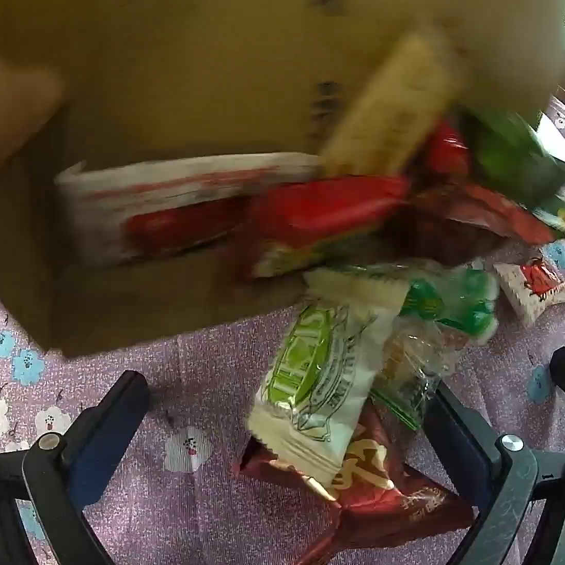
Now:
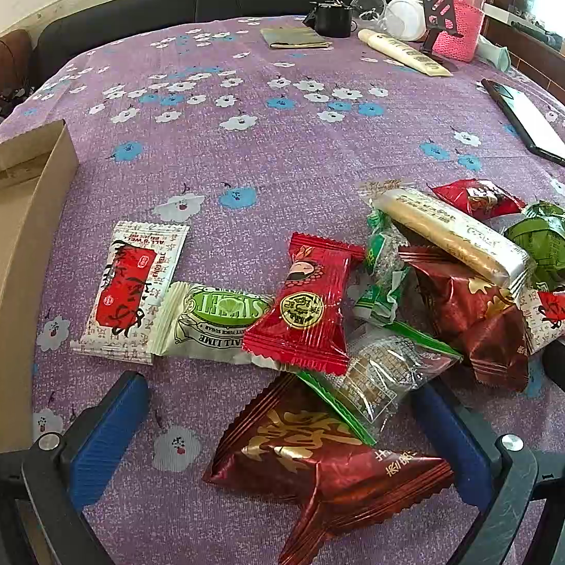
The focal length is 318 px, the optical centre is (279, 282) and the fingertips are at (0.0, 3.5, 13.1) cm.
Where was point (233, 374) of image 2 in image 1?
[247, 375]
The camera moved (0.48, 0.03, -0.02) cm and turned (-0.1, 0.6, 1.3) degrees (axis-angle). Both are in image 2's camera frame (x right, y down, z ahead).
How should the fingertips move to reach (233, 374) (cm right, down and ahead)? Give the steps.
In image 1: (247, 375)
Lens distortion: small
Without the rotation = (247, 375) rotated by (0.1, -0.6, -1.3) degrees = (246, 375)
Shift in x = 246 - 233 = 13 px
Pixels from centre = 246 - 279 = -33 px
Depth = (focal length × move right - pixels from centre × move ahead) / shift = (318 × 0.48 - (-33) × (-0.02)) / 13 = (152.64 - 0.66) / 13 = 151.98 / 13 = 11.7 cm
Right of the camera = (x - centre x) × depth / focal length = (233 - 279) × 11.7 / 318 = -1.7 cm
Down from the camera = (y - centre y) × depth / focal length = (374 - 282) × 11.7 / 318 = 3.4 cm
Offset = (right, down, depth) - fingertips = (-1.7, 3.4, 11.7) - (0.0, 3.5, 13.1) = (-1.7, -0.1, -1.4) cm
Between the fingers? yes
